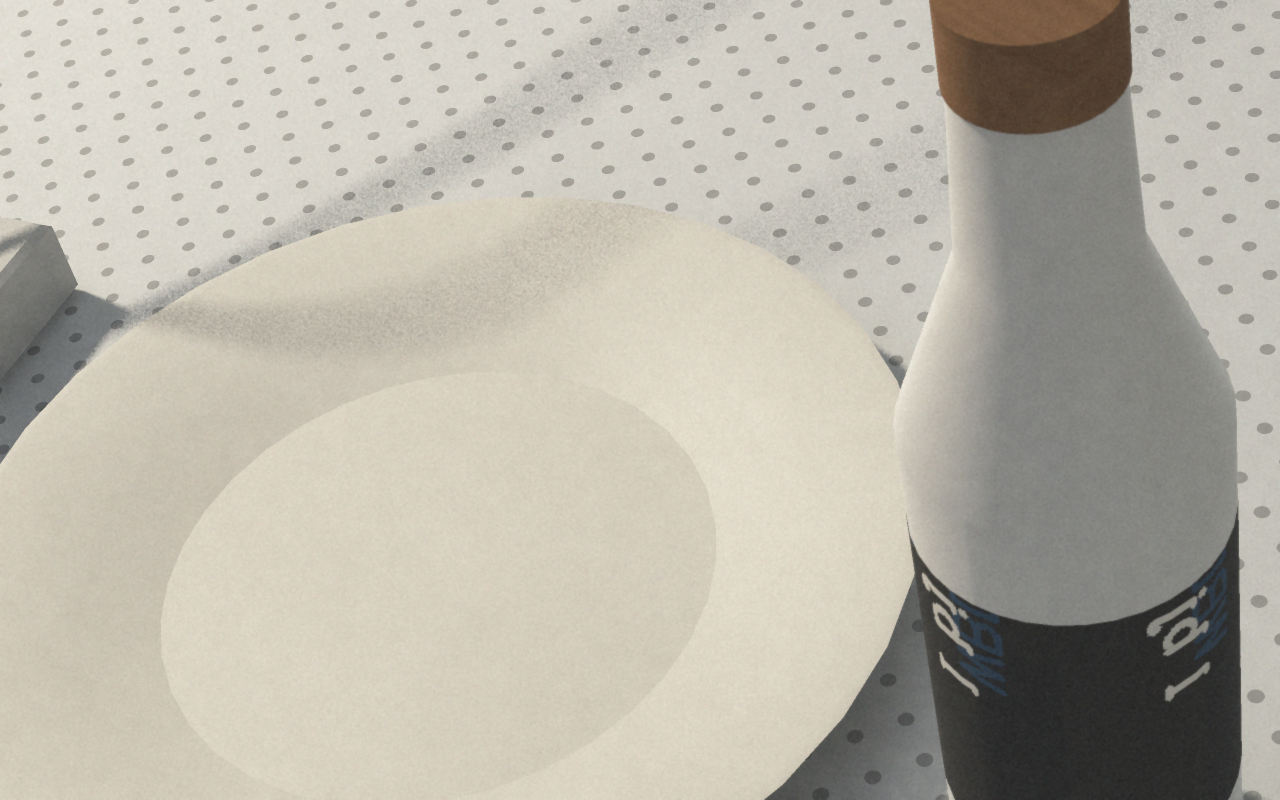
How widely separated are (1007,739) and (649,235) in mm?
246

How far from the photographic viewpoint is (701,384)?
0.66 meters

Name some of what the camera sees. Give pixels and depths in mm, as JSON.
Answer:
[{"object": "bottle", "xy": [1067, 440], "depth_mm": 419}]

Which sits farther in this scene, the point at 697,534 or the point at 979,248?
the point at 697,534

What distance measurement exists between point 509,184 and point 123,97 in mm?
146

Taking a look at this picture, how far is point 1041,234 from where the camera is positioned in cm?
39.8

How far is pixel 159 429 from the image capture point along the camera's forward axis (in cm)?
67.4

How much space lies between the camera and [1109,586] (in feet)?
1.43

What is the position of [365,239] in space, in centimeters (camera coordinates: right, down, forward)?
(-7.6, -4.5, 70.4)

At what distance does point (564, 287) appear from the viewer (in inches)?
26.97

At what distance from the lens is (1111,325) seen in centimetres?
41.1

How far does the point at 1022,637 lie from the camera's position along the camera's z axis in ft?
1.47

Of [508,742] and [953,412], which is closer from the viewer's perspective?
[953,412]

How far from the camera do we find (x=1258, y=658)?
57.3cm

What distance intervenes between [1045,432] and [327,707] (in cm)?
24.5

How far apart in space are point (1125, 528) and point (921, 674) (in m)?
0.17

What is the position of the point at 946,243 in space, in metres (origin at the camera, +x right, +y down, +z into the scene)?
(0.084, -0.043, 0.689)

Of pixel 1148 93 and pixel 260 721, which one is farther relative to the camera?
pixel 1148 93
